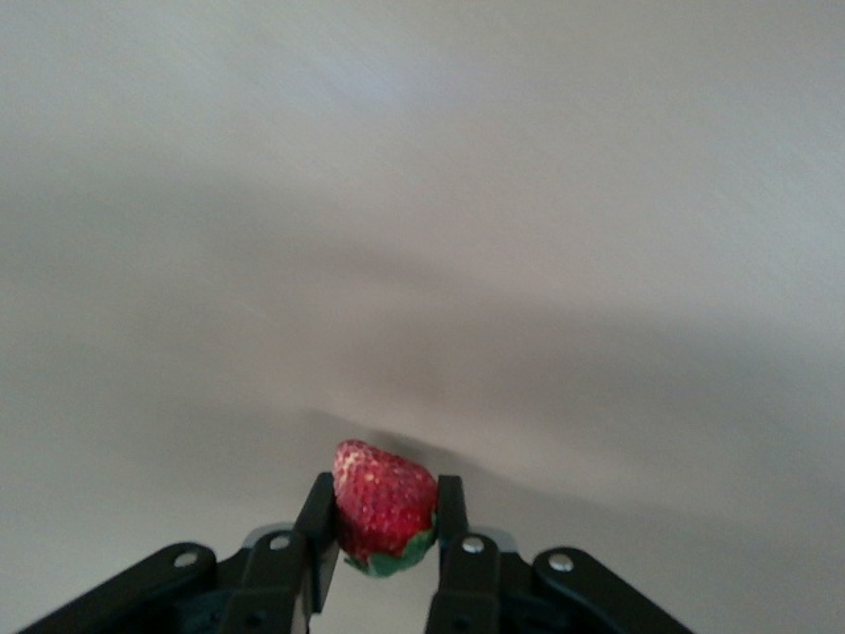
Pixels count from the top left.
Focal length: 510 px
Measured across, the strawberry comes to 26 mm.
